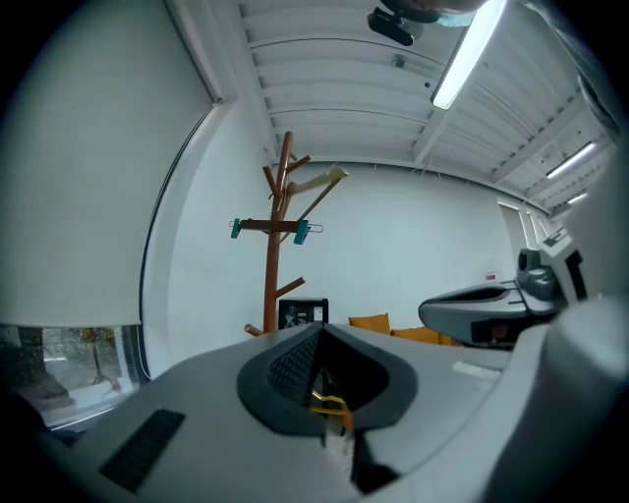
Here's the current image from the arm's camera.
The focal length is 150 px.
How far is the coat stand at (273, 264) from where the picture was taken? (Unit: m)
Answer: about 0.38 m
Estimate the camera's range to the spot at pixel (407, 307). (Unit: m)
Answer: about 1.38 m
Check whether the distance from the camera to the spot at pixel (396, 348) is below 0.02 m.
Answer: nope
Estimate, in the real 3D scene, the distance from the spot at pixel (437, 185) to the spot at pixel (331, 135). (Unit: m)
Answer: about 1.70 m
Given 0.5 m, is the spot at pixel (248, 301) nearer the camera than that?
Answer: nope
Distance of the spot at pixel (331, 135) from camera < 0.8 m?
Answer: nope
